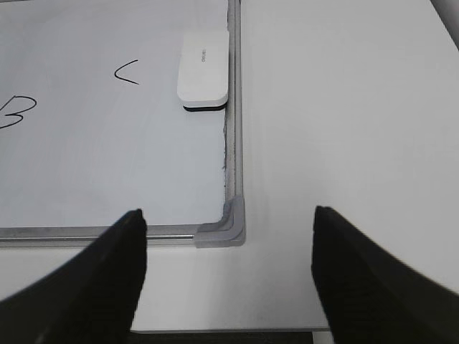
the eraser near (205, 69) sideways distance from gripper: Left by 2.0 centimeters.
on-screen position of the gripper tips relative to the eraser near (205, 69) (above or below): Below.
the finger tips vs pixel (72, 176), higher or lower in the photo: Lower.
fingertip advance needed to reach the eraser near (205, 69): 32.8 centimeters.
